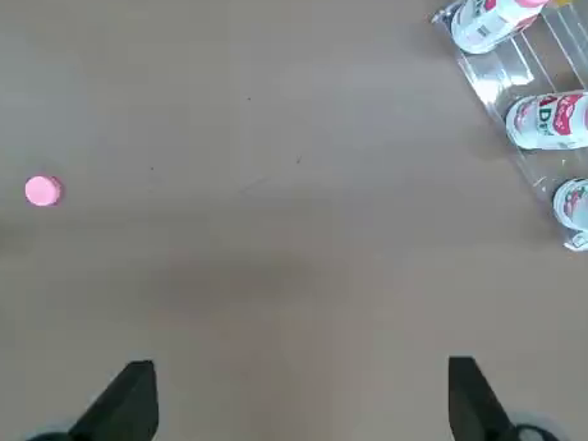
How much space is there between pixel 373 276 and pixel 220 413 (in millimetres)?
284

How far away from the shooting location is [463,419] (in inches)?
4.79

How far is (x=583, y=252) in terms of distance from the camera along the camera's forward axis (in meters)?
0.625

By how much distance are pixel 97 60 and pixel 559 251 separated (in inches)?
25.42

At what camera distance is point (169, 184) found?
65.6 centimetres

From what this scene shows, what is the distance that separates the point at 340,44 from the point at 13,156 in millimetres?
448

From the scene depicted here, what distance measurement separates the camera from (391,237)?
64.3 centimetres

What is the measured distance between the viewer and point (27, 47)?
64.1 centimetres

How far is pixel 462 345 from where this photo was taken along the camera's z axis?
66.0 centimetres

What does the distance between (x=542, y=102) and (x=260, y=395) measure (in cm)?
51.7

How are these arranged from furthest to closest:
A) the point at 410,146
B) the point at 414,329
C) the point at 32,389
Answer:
the point at 32,389
the point at 414,329
the point at 410,146

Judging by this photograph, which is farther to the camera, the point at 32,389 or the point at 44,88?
the point at 32,389

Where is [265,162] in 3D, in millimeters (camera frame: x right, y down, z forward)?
(-36, -75, 640)

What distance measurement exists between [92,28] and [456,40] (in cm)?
45.6

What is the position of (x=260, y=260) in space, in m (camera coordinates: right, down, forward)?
(-0.043, 0.051, 0.663)

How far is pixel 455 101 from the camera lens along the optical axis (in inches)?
23.88

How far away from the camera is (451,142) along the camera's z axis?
2.020ft

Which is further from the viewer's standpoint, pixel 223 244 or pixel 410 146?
pixel 223 244

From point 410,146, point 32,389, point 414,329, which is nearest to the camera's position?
point 410,146

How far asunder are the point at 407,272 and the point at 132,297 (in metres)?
0.367

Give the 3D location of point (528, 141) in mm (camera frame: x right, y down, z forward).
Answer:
(278, -93, 560)

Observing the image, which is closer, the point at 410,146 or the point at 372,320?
the point at 410,146

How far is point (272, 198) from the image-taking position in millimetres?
647
